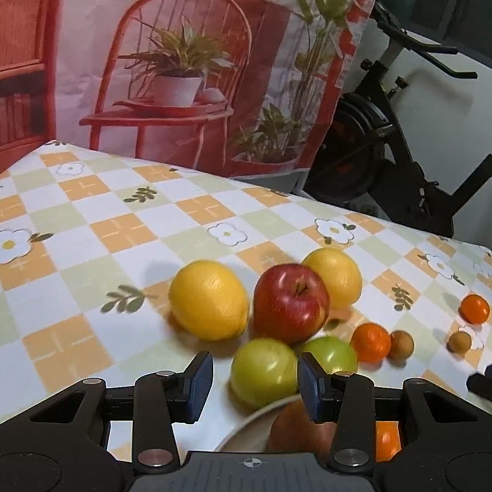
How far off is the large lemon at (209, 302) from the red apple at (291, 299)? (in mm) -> about 58 mm
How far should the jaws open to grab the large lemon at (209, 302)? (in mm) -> about 56 mm
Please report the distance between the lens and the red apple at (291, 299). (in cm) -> about 23.7 cm
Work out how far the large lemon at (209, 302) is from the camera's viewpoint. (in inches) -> about 9.0 in
